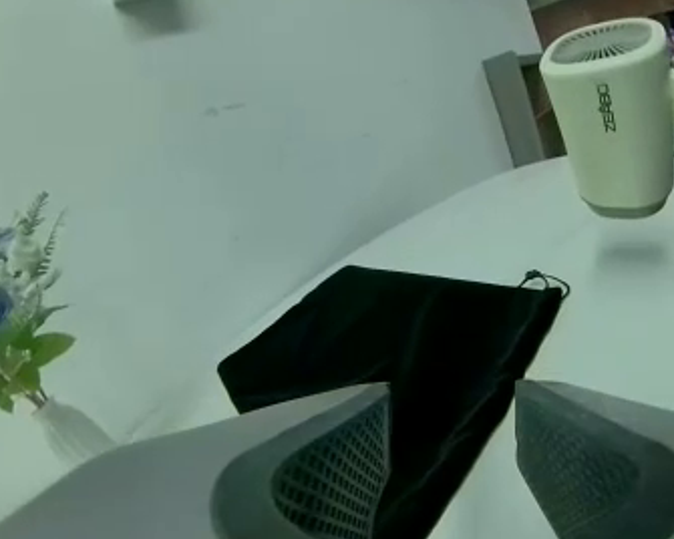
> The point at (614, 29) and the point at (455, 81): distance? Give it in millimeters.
931 millimeters
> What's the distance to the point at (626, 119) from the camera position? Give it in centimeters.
9.6 centimeters
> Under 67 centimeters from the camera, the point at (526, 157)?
no
